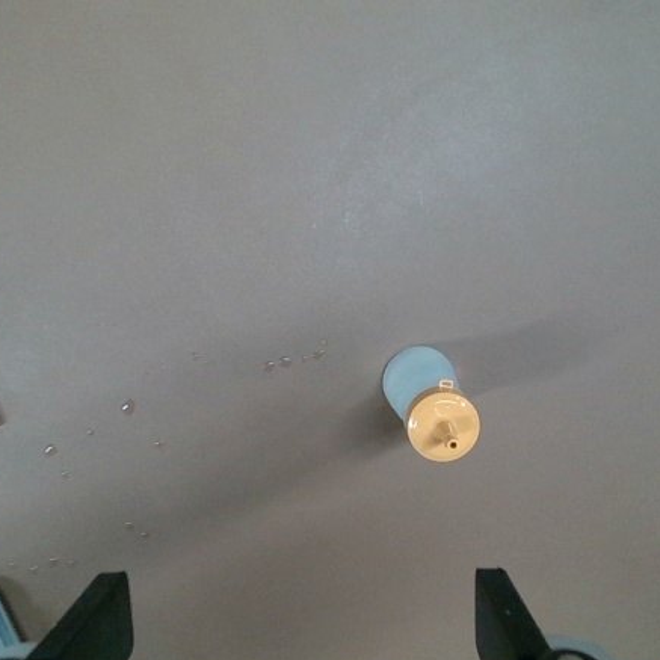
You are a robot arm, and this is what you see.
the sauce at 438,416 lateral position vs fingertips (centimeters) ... right 8
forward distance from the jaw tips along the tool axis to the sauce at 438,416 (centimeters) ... 26
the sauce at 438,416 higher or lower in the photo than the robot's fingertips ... higher
